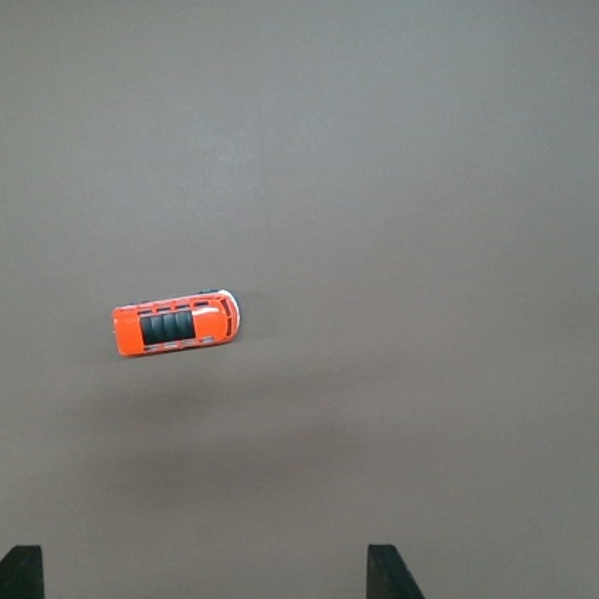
- move to the bus at (178, 325) in tool frame: left: 51 mm, then up: 50 mm, then forward: 366 mm
